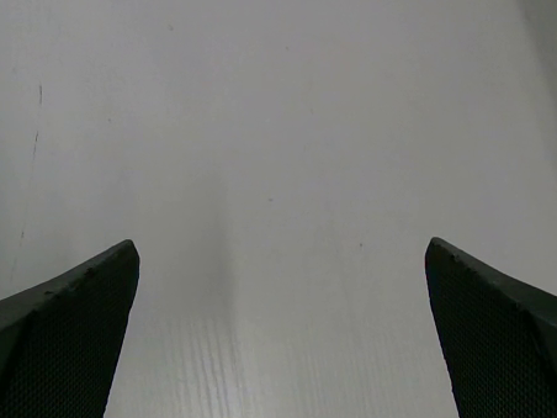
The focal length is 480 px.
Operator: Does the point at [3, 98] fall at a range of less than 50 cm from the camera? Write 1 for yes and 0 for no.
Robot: 1
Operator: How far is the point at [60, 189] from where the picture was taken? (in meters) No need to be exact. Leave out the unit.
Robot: 0.22
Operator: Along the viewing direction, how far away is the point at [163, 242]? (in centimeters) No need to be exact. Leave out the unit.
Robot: 24
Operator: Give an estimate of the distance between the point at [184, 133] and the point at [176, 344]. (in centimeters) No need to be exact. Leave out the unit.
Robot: 11
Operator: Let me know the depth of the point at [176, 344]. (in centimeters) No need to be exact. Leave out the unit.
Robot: 23
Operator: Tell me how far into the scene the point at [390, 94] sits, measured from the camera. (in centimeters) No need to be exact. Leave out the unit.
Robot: 36
